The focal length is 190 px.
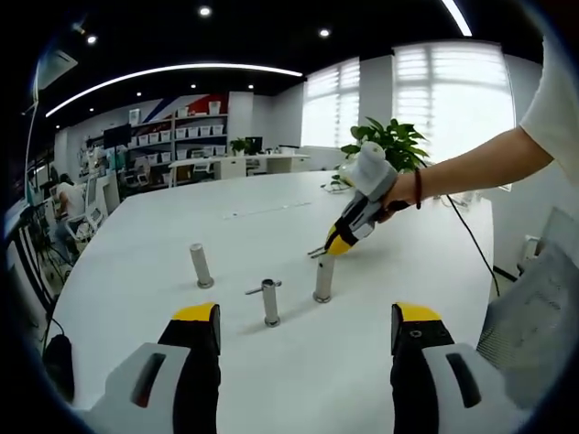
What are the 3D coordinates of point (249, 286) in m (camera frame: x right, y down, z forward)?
(-0.059, 0.100, 0.266)

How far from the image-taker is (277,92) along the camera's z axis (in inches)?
195.46

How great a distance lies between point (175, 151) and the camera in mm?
4190

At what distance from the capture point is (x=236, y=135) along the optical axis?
4.879m

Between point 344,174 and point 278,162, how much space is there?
3628 millimetres

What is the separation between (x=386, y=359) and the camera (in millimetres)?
144

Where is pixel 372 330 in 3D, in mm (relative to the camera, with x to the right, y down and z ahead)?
(96, 134, 184)

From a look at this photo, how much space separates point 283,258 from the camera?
336 mm

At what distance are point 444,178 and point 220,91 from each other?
588.7 cm

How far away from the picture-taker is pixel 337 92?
10.171 feet

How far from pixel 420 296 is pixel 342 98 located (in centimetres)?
373.5

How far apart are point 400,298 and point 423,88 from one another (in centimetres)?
277.8

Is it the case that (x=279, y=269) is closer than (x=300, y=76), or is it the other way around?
(x=279, y=269)

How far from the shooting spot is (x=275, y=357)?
15.9 cm

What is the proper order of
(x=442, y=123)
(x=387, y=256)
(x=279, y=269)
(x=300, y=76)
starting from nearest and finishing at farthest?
(x=279, y=269), (x=387, y=256), (x=442, y=123), (x=300, y=76)

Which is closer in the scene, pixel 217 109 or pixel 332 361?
pixel 332 361

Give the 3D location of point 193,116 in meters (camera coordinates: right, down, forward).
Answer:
(-2.535, -2.614, 4.133)

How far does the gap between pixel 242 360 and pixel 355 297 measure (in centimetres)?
17.1

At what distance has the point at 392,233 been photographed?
43.0 cm

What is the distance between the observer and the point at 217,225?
0.462 meters

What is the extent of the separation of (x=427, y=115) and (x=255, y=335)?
2.752 metres

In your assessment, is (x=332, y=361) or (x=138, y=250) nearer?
(x=332, y=361)

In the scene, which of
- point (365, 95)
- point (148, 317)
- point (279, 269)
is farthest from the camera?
point (365, 95)
